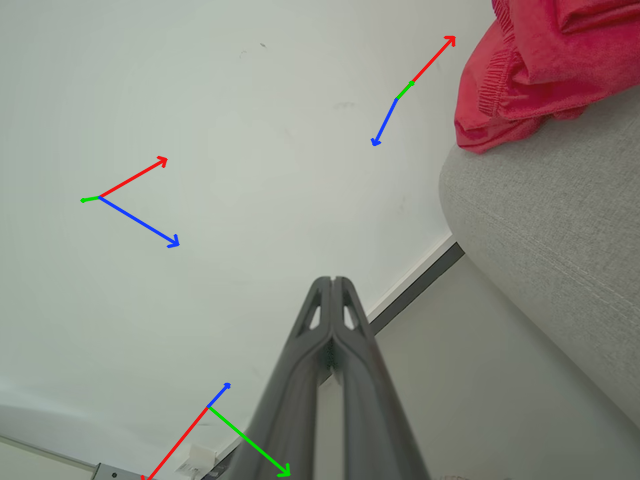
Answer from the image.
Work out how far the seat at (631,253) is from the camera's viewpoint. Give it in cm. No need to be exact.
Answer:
Approx. 18 cm.
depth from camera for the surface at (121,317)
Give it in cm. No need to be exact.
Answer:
Approx. 75 cm.
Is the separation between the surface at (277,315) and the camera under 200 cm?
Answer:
Yes.
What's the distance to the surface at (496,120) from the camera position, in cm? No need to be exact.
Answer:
Approx. 28 cm.
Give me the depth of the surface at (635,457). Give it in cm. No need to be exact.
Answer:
Approx. 33 cm.
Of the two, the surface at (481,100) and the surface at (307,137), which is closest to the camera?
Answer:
The surface at (481,100).
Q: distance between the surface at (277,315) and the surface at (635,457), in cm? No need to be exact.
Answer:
Approx. 67 cm.
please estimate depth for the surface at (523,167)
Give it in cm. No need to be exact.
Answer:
Approx. 28 cm.
